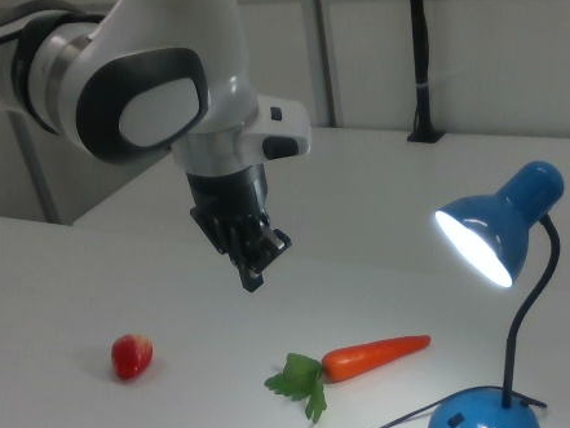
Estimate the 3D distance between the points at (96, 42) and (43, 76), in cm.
5.2
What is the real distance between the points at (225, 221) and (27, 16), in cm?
26.1
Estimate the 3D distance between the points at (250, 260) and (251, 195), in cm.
9.7
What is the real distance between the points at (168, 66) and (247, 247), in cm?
25.1
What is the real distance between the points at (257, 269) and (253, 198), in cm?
9.1
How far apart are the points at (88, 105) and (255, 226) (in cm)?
22.7
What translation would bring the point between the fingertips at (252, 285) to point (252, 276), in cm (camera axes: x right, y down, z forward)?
0.3, -0.9, -2.8
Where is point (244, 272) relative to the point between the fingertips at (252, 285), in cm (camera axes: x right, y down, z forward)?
-0.5, -1.3, -3.1
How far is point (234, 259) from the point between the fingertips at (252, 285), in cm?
4.8
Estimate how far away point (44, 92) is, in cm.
61.1
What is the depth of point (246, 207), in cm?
75.3
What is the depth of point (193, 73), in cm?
61.6
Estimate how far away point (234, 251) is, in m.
0.81
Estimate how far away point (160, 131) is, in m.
0.62
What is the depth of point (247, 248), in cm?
81.4
